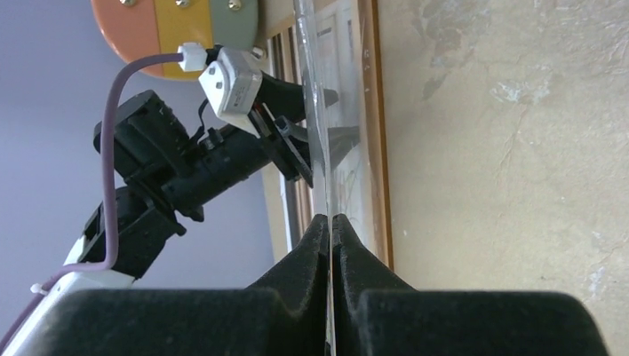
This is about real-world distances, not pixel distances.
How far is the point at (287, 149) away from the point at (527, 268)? That's roughly 22.4 cm.
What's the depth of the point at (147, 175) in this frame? Roughly 35.7 cm from the viewpoint.
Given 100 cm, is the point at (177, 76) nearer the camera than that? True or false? true
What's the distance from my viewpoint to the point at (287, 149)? The camera is 36.7 cm from the point at (287, 149).
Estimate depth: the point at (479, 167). It's 29.4 cm away.
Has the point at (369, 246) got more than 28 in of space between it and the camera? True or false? false
